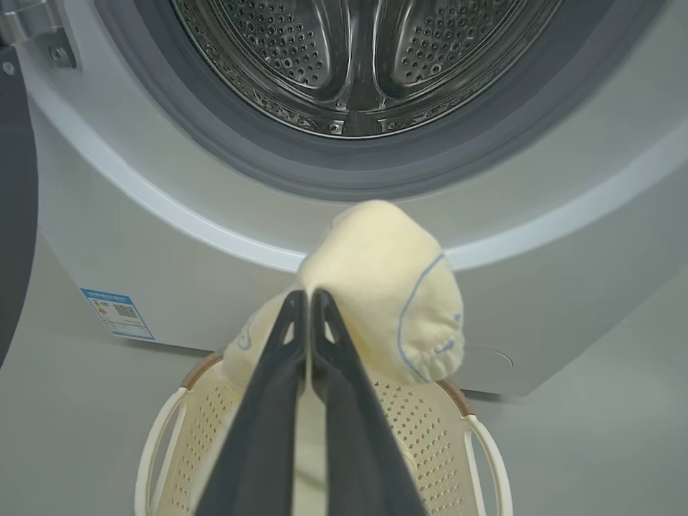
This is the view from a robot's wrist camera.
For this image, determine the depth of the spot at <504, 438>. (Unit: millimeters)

Somewhere near 475 millimeters.

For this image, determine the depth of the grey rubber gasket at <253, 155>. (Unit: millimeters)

Somewhere near 265 millimeters.

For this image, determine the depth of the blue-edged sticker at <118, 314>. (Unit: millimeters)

Somewhere near 423 millimeters.

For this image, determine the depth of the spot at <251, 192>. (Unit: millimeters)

Somewhere near 295 millimeters.

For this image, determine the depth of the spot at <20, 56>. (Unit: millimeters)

Somewhere near 199 millimeters.

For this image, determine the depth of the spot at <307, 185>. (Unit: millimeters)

Somewhere near 285 millimeters.

